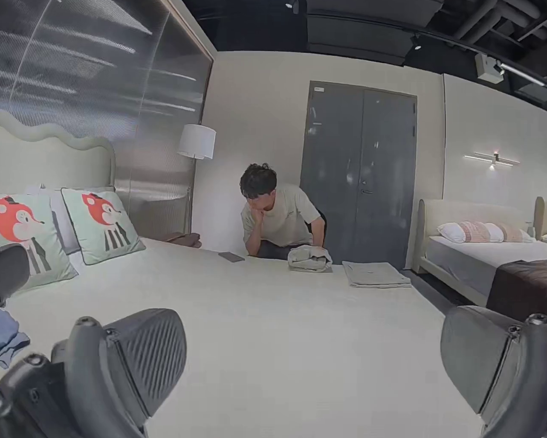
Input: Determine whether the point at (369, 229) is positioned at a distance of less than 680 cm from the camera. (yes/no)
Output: yes
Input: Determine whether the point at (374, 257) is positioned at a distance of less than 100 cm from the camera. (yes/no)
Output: no
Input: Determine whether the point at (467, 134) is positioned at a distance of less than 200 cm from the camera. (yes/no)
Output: no
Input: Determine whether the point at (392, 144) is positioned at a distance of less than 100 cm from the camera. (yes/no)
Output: no
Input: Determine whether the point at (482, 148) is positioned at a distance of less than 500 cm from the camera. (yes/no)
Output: yes
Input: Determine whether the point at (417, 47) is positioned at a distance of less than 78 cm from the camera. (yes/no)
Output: no
